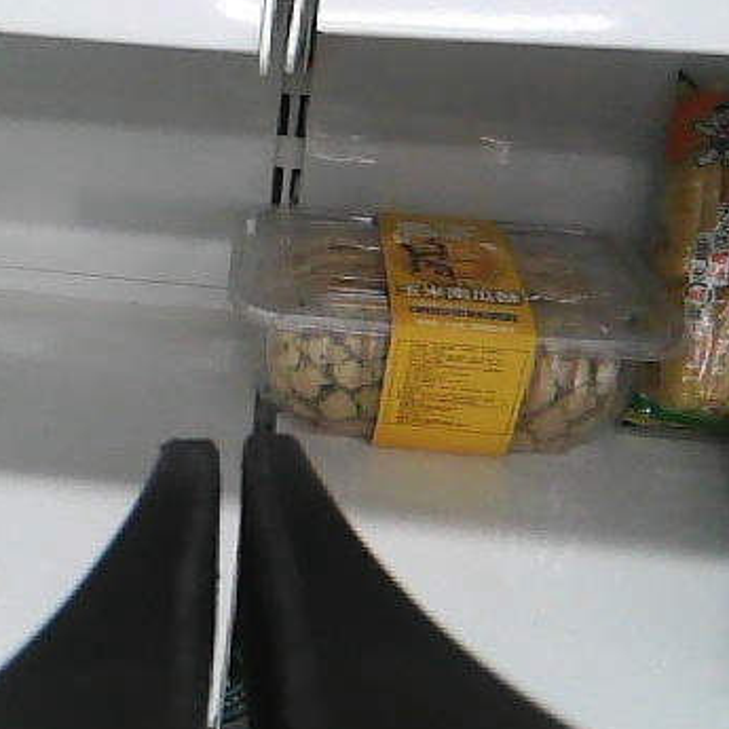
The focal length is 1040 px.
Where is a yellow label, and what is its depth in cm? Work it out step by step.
Pixel: (463, 328)
Endpoints: (391, 332), (535, 335)
Apparent size = sqrt((535 - 391)^2 + (335 - 332)^2) = 144 px
Real size ≈ 7.1 cm
Depth = focal length * real size / apparent size = 1040 * 7.1 / 144 = 51.3 cm
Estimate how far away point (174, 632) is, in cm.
7.7
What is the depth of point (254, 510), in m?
0.099
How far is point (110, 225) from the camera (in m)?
0.705
